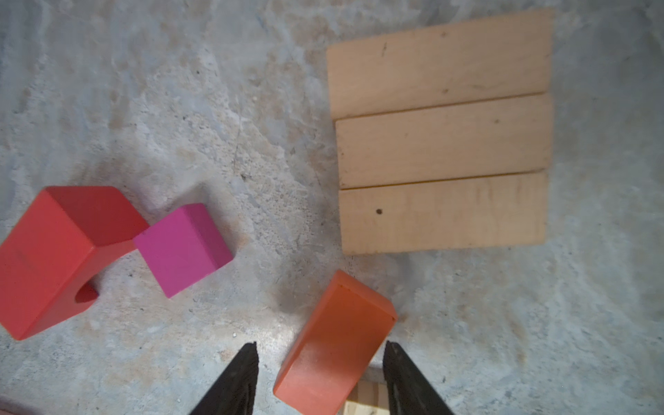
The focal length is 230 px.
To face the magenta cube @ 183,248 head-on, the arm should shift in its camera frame up.
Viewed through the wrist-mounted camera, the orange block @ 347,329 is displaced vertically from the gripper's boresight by 7 mm up.
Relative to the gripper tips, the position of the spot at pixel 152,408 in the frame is lower.
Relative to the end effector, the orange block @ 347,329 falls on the right.
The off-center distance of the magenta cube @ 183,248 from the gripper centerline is 58 mm to the left.
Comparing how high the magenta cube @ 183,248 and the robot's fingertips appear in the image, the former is higher.
